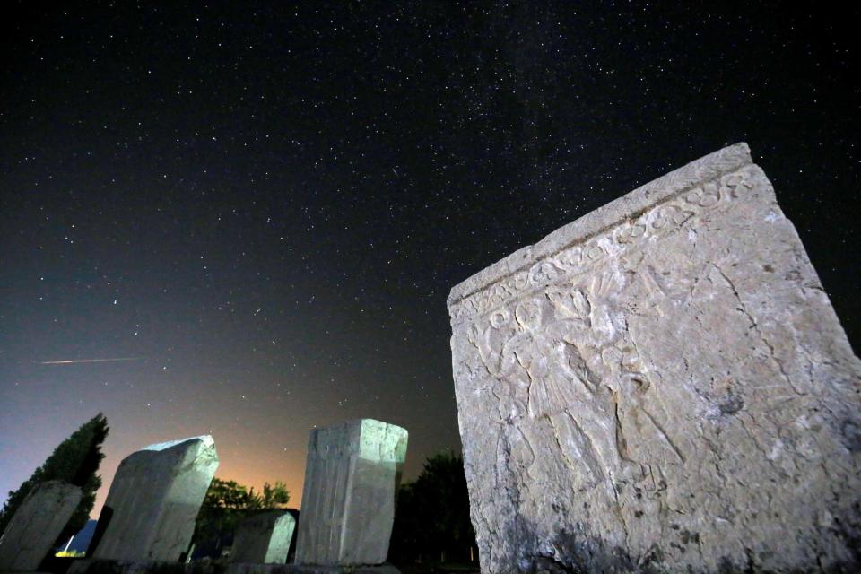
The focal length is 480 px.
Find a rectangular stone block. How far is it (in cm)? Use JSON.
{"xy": [350, 492], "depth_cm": 456.5}
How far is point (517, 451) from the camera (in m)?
2.70
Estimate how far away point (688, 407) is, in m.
2.22
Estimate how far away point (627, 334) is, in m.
2.50
